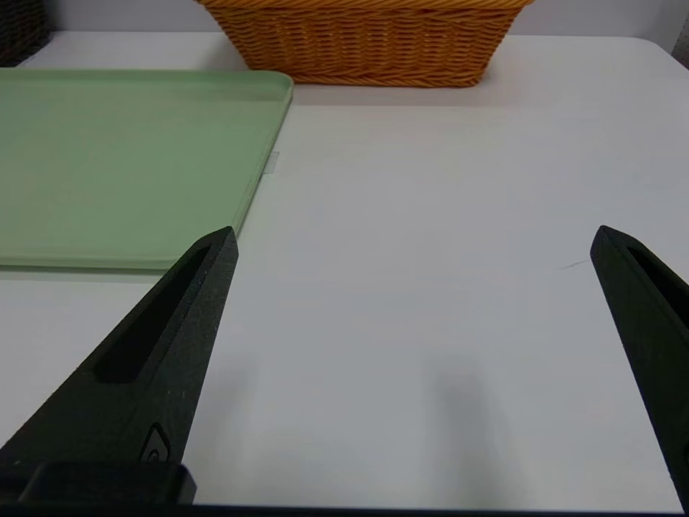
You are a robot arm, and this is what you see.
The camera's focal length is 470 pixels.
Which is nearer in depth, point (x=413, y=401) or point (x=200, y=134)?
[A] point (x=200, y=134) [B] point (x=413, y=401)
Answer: B
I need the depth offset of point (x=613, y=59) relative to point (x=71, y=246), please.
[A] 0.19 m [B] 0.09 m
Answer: A
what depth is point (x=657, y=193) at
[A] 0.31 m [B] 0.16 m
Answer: A
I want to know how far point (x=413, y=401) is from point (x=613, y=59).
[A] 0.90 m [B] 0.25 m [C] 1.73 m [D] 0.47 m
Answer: D
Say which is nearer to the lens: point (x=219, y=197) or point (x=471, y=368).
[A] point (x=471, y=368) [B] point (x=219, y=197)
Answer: A
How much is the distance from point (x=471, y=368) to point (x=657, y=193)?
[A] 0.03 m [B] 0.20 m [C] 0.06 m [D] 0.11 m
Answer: B
